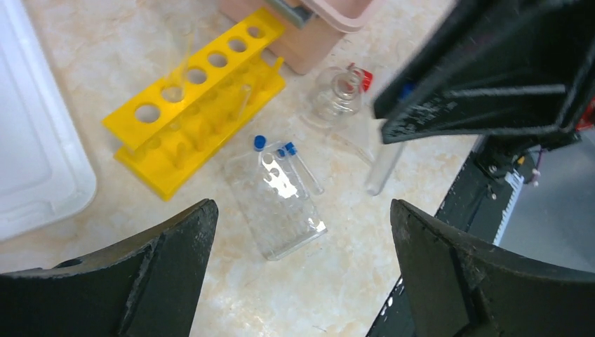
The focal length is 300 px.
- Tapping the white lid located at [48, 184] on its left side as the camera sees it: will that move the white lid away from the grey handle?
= no
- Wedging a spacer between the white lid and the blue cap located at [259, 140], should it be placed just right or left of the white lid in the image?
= right
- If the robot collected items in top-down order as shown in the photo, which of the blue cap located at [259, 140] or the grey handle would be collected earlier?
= the grey handle
